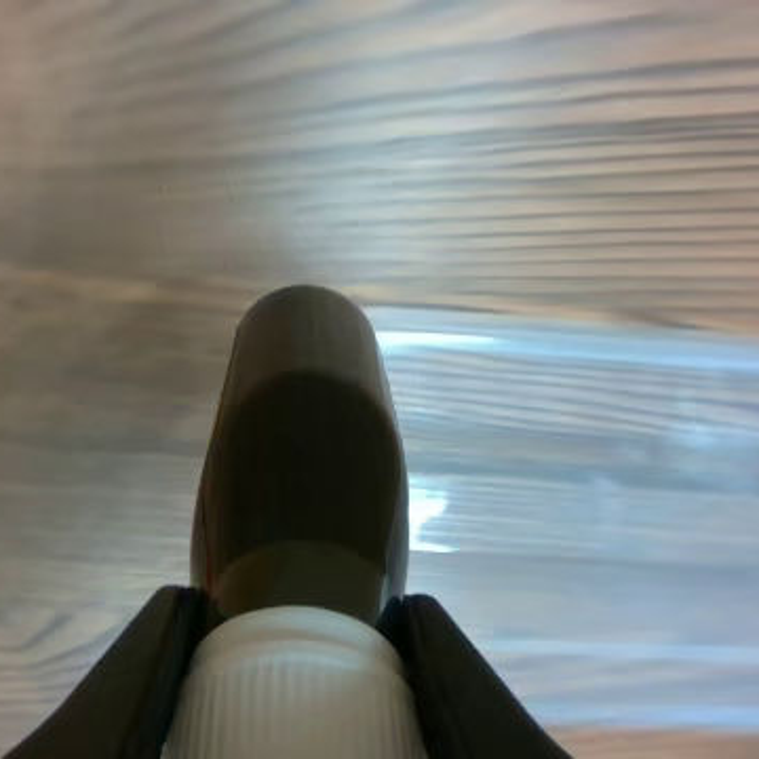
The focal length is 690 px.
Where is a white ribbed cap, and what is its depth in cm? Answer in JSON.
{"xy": [279, 717], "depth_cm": 6.5}
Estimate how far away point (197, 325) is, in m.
0.286
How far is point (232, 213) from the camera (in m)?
0.275
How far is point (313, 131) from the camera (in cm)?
26.8
